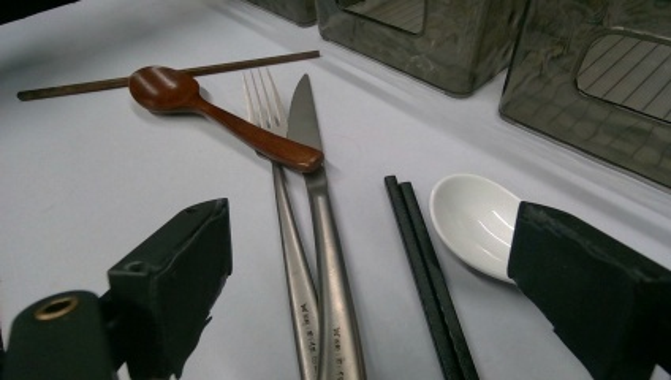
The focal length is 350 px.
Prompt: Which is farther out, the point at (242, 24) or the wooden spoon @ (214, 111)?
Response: The point at (242, 24).

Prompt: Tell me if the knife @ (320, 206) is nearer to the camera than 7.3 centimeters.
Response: No.

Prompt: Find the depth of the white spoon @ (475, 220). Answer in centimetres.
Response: Around 14.5 centimeters.

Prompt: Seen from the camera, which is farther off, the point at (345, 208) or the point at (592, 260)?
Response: The point at (345, 208).

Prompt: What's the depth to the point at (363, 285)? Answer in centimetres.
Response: Around 14.3 centimeters.

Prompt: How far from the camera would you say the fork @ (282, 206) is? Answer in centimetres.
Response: Around 17.3 centimeters.

